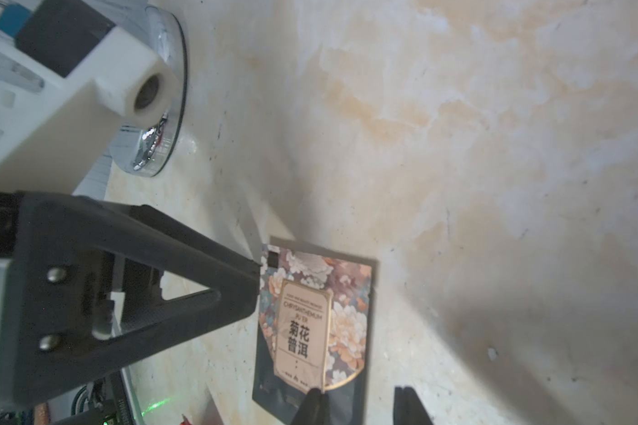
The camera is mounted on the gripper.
Measured only along the gripper's pointing direction, how far away from the fingertips is the beige label at (306, 303)? In inches, please.

2.5 inches

Which way must you shift to be aligned with the beige label at (306, 303): left or right?

Left

